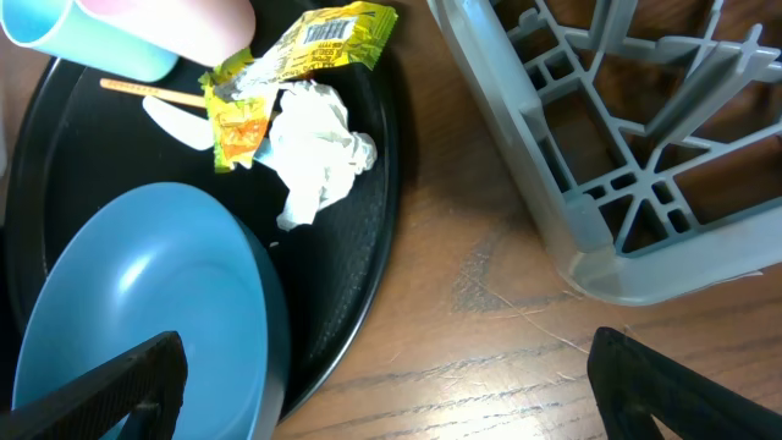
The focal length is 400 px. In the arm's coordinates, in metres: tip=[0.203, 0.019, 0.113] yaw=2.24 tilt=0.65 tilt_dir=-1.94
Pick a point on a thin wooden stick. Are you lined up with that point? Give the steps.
Thin wooden stick: at (128, 87)
Spot straight below the gripper: (473, 310)
Offset right in the image ≈ -0.267 m
Offset up in the image ≈ 0.164 m
Image right, in the arm's axes = (cos(yaw), sin(yaw)) = (cos(2.24), sin(2.24)) = (-0.620, 0.784)
Image up, in the arm's axes = (-sin(yaw), cos(yaw)) = (-0.784, -0.620)
Move = offset right × image right + offset up × image up = -0.267 × (-0.620, 0.784) + 0.164 × (-0.784, -0.620) = (0.037, -0.311) m
New position = tip + move = (0.203, 0.019) + (0.037, -0.311) = (0.240, -0.292) m
Length of the move = √(0.037² + (-0.311)²) = 0.313 m
Lined up (within 0.02 m)? 0.313 ≥ 0.02, so no
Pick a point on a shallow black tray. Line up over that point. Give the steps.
Shallow black tray: at (95, 150)
Spot straight below the gripper: (473, 310)
Offset right in the image ≈ -0.308 m
Offset up in the image ≈ 0.117 m
Image right, in the arm's axes = (cos(yaw), sin(yaw)) = (cos(2.24), sin(2.24)) = (-0.620, 0.784)
Image up, in the arm's axes = (-sin(yaw), cos(yaw)) = (-0.784, -0.620)
Move = offset right × image right + offset up × image up = -0.308 × (-0.620, 0.784) + 0.117 × (-0.784, -0.620) = (0.099, -0.314) m
New position = tip + move = (0.203, 0.019) + (0.099, -0.314) = (0.302, -0.295) m
Length of the move = √(0.099² + (-0.314)²) = 0.329 m
Lined up to begin with (within 0.02 m)? 0.329 ≥ 0.02, so no
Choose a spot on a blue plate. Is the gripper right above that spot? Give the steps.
Blue plate: at (164, 268)
Spot straight below the gripper: (473, 310)
Offset right in the image ≈ -0.213 m
Offset up in the image ≈ 0.021 m
Image right, in the arm's axes = (cos(yaw), sin(yaw)) = (cos(2.24), sin(2.24)) = (-0.620, 0.784)
Image up, in the arm's axes = (-sin(yaw), cos(yaw)) = (-0.784, -0.620)
Move = offset right × image right + offset up × image up = -0.213 × (-0.620, 0.784) + 0.021 × (-0.784, -0.620) = (0.116, -0.180) m
New position = tip + move = (0.203, 0.019) + (0.116, -0.180) = (0.319, -0.161) m
Length of the move = √(0.116² + (-0.180)²) = 0.214 m
Lined up (within 0.02 m)? 0.214 ≥ 0.02, so no
